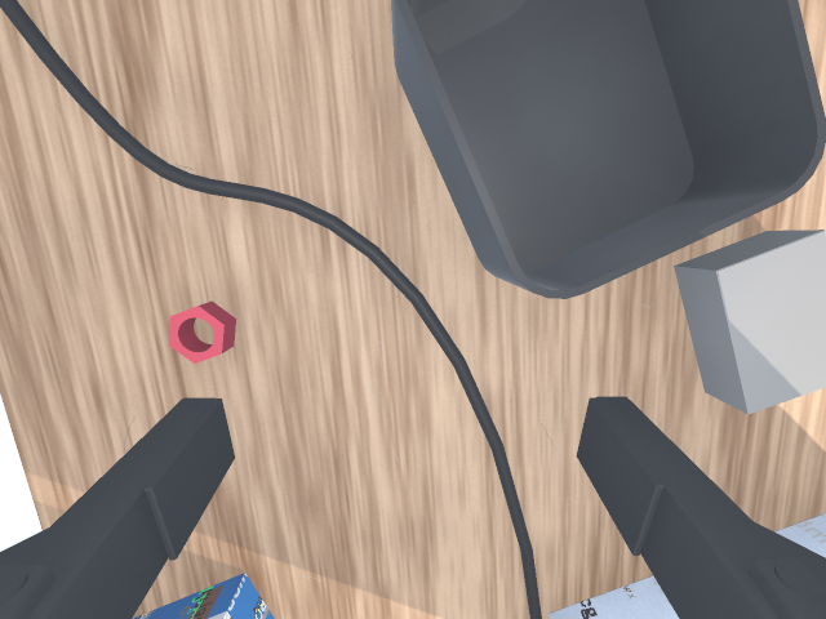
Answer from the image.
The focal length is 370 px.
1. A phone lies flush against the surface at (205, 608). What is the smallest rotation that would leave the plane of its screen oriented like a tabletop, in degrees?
90°.
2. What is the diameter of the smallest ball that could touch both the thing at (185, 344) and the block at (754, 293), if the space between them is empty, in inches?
5.6 inches.
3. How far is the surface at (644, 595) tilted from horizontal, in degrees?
90°.
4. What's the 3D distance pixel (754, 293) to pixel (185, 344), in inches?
6.6 inches.
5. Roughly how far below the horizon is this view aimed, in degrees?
79°.
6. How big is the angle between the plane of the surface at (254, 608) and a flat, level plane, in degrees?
90°.
